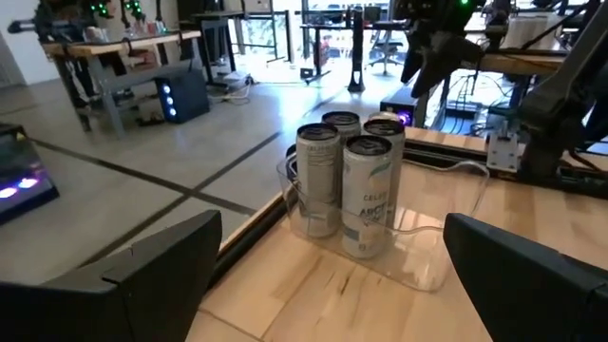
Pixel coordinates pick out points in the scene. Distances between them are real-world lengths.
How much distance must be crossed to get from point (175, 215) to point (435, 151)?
1.72 metres

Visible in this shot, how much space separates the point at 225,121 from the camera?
333.3 cm

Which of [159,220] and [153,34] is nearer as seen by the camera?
[159,220]

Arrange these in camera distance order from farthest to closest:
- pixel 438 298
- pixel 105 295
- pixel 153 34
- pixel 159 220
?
pixel 153 34, pixel 159 220, pixel 438 298, pixel 105 295

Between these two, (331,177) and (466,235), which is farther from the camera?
(331,177)

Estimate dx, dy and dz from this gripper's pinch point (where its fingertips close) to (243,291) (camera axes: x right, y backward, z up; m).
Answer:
(-0.089, -0.272, -0.127)

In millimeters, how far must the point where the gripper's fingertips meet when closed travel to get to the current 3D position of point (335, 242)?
329

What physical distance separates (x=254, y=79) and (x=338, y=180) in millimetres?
4322

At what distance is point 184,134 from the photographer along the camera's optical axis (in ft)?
10.06

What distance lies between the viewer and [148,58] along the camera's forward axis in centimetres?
334.2

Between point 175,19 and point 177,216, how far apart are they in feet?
9.62

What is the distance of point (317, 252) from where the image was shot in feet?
1.43

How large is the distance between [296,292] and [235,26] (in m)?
5.07

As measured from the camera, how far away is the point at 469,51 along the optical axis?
0.37 m

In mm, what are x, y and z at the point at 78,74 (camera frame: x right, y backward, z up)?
(-2297, -3053, 997)

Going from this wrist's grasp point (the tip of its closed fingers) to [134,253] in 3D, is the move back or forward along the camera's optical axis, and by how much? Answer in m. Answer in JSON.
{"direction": "back", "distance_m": 0.038}

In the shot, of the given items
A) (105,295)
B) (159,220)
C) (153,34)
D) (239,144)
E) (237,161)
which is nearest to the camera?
(105,295)

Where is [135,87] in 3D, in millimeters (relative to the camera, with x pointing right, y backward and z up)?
(-1958, -3480, 981)

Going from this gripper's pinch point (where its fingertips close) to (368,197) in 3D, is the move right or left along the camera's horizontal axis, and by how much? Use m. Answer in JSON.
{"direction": "right", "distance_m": 0.062}

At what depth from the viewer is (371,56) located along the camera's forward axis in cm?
451.9

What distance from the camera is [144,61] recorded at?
10.919 ft

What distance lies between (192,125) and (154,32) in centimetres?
102.5

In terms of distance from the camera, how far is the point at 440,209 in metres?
0.51

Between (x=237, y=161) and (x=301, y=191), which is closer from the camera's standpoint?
(x=301, y=191)

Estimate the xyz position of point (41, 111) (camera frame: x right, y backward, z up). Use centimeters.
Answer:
(-335.0, -383.2, 78.5)

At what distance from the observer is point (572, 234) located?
0.44 m

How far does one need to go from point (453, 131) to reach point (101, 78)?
120.91 inches
